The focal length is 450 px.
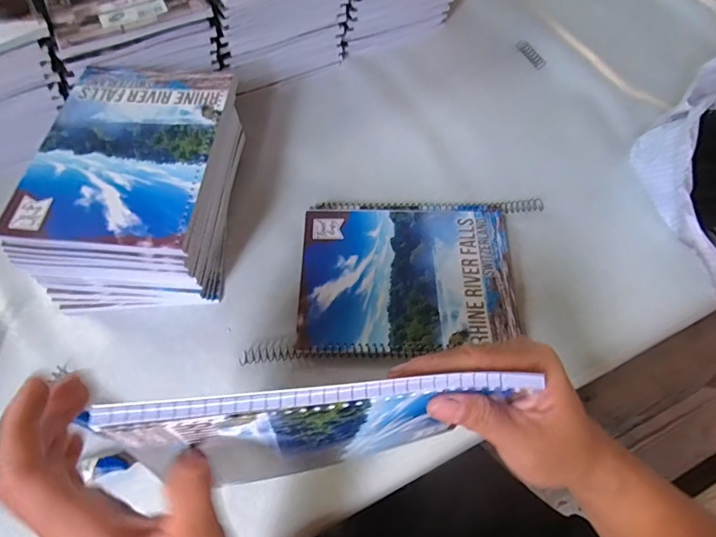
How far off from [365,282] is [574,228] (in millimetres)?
222

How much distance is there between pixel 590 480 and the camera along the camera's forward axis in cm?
24.2

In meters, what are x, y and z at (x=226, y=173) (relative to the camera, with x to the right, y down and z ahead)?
(-0.130, -0.094, 0.442)

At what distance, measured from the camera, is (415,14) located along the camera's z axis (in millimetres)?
586

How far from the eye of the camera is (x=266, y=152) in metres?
0.505

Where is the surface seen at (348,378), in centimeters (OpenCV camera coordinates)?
(-0.8, 9.3, 37.8)

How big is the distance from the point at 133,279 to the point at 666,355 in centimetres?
109.6

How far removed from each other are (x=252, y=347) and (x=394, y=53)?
0.430m

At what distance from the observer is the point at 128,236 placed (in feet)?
1.110

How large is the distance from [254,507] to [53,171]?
314 mm

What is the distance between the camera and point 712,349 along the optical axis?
102.2cm

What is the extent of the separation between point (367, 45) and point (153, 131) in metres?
0.328

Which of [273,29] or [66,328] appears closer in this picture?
[66,328]

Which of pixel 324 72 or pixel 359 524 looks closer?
pixel 359 524

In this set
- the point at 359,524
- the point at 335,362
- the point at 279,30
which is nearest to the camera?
the point at 335,362

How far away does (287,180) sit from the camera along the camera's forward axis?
489mm

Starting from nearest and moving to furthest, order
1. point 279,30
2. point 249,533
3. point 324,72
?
point 249,533 → point 279,30 → point 324,72

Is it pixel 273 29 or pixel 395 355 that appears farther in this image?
pixel 273 29

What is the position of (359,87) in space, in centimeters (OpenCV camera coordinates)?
(0.2, -22.6, 55.8)

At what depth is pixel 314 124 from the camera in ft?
1.735

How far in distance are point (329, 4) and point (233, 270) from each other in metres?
0.329

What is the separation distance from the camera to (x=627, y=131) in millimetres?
522

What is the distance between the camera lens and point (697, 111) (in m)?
0.423
